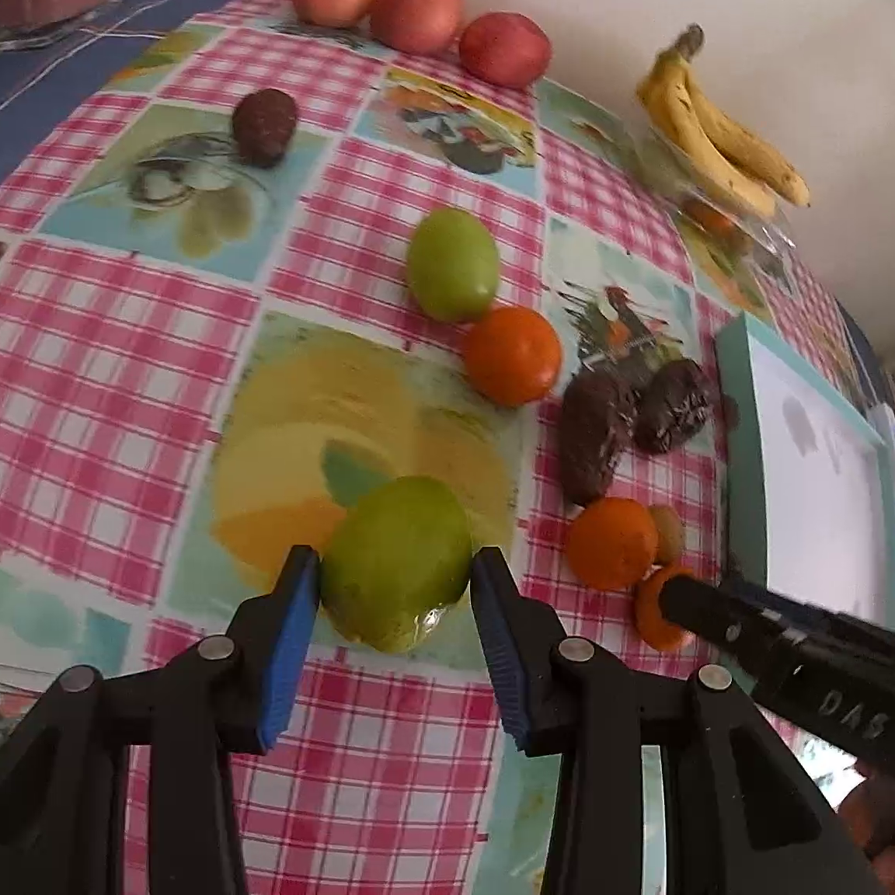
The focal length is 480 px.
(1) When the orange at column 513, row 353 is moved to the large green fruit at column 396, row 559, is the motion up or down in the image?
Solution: down
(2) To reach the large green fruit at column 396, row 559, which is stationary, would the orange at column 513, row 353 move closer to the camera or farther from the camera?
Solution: closer
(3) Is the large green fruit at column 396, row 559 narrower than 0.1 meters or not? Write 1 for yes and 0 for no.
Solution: 1
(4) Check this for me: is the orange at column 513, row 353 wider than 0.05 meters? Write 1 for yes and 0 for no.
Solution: 0
